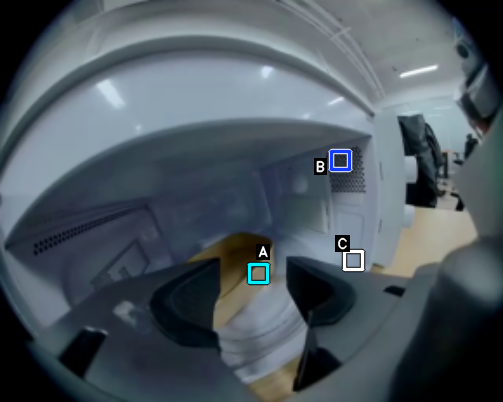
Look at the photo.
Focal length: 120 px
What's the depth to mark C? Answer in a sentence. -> Seen from the camera, mark C lies at a depth of 0.135 m.
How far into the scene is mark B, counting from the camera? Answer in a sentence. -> The distance between the lens and mark B is 0.125 m.
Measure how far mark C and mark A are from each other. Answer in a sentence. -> Mark A lies at a distance from mark C of about 0.144 m.
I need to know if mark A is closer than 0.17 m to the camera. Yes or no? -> yes
